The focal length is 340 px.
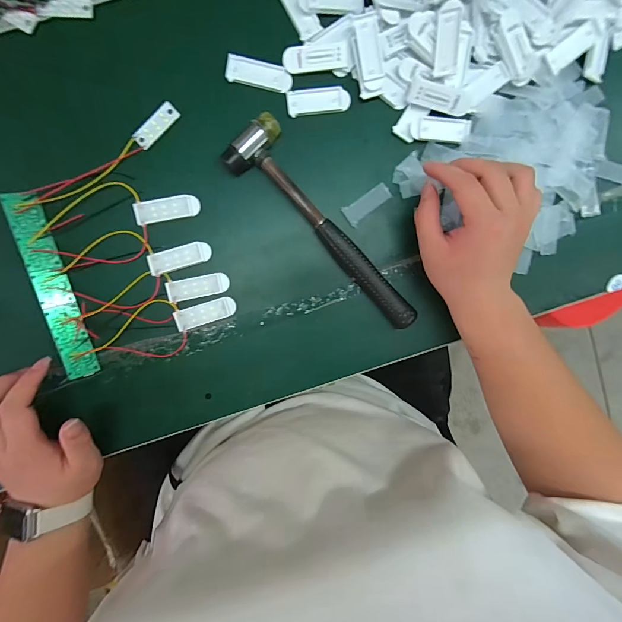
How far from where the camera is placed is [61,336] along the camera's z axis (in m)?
0.32

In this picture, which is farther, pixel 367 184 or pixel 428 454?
pixel 367 184

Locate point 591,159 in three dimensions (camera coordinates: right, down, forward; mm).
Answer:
(274, -148, 332)

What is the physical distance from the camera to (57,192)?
30.0 centimetres

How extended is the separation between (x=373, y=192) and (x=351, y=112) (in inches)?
3.03

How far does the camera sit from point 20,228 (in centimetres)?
30.4

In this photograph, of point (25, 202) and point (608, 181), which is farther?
point (608, 181)

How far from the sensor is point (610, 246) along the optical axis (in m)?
0.35

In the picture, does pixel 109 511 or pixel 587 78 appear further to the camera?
pixel 109 511

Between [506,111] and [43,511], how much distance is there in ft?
1.85

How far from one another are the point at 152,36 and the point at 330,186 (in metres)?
0.21

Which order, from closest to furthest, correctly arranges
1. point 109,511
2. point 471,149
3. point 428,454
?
point 428,454, point 471,149, point 109,511

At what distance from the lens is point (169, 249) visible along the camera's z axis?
0.33 m

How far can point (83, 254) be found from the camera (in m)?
0.32

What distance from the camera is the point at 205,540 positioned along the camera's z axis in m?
0.24

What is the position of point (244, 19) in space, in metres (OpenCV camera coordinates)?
(-0.060, -0.264, 0.308)

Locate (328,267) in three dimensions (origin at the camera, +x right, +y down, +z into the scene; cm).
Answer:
(1.7, -4.3, 33.9)

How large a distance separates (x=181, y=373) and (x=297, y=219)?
0.19 meters

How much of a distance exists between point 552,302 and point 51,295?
19.69 inches

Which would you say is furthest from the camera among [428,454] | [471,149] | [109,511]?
[109,511]

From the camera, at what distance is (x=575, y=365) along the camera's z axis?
118.5cm

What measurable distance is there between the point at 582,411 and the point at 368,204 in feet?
0.86

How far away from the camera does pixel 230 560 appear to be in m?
0.22
